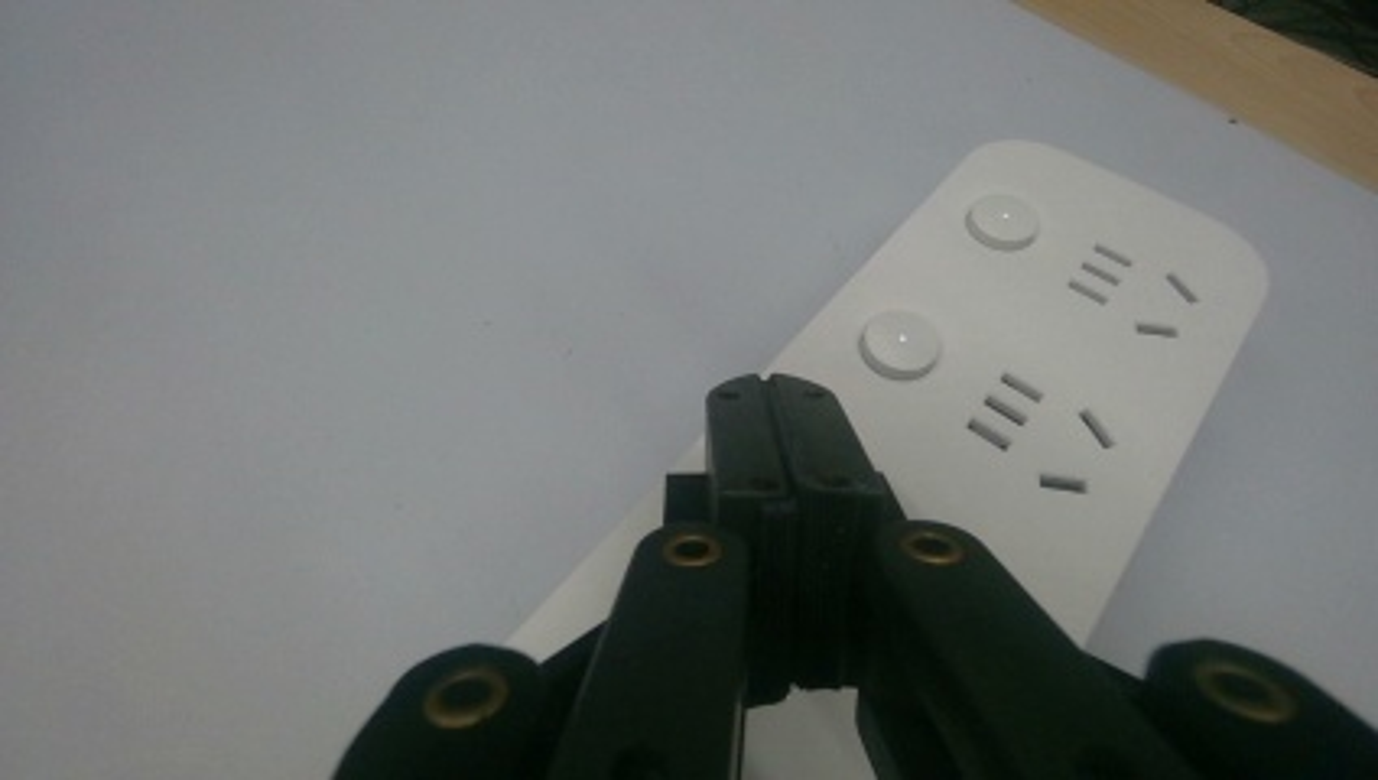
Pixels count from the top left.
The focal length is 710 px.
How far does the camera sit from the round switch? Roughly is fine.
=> 0.13 meters
